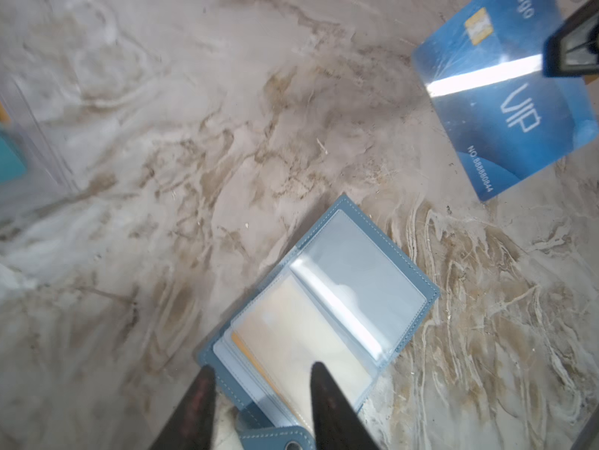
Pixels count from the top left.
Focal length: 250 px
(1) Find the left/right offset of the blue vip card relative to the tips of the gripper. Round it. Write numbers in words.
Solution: twelve centimetres right
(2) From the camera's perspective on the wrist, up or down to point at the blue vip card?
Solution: up
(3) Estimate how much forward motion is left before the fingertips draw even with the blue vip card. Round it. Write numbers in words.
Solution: seven centimetres
